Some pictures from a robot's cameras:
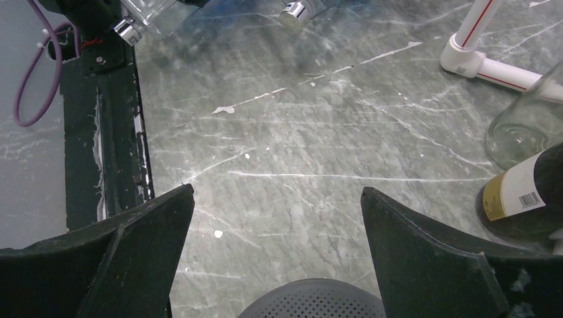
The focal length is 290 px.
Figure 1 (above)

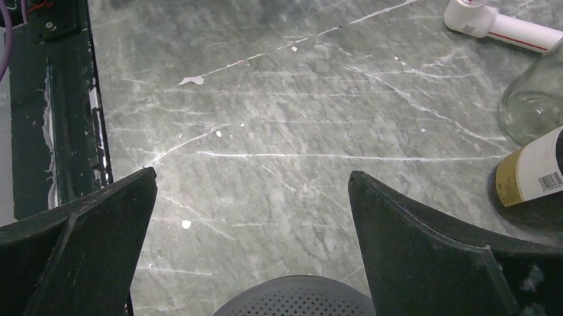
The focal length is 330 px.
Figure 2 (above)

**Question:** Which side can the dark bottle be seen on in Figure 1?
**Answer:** right

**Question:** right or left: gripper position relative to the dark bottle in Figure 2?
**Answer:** left

